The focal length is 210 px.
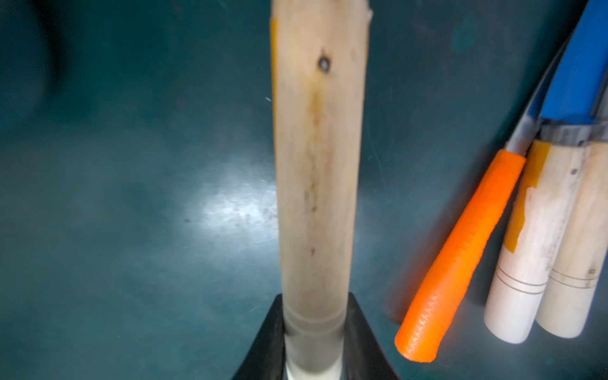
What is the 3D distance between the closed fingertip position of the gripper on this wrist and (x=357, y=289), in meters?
0.073

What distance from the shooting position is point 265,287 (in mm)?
154

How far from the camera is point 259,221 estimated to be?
135mm

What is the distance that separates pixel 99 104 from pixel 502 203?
8.72 inches

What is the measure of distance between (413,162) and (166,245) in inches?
6.40

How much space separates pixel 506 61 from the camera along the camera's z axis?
10.3 centimetres

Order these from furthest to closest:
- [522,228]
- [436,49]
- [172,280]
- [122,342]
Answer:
[122,342] > [172,280] > [522,228] > [436,49]

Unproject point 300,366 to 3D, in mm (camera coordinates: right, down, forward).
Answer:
(-2, 58, 74)

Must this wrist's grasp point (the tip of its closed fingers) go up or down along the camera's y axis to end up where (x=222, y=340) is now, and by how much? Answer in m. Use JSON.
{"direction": "down", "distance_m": 0.067}

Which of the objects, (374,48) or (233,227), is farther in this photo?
(233,227)

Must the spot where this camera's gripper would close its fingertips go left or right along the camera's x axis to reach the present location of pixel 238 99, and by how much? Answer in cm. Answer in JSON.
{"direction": "left", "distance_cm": 3.5}

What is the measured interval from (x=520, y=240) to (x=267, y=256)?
0.153 metres

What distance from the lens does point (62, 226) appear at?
13.5 cm

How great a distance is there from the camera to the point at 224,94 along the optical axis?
0.108 meters

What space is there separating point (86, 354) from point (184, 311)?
0.348 feet

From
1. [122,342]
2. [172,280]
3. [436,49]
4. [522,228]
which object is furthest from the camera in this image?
[122,342]

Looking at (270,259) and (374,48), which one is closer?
(374,48)

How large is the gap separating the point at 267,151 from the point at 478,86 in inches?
4.41

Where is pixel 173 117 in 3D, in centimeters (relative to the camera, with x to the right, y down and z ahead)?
(-6.9, -3.4, 11.2)

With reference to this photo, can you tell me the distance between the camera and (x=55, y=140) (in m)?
0.116

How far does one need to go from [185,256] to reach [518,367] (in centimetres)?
29.3

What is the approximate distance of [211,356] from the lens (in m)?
0.183

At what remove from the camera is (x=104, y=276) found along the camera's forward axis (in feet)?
0.494

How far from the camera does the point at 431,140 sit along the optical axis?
0.116 meters

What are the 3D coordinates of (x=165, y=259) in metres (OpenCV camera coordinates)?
(-0.095, 0.046, 0.145)

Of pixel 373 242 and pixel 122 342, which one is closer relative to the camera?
pixel 373 242

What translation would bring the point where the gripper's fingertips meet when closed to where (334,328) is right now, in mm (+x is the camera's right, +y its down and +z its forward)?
(9, -8, -26)
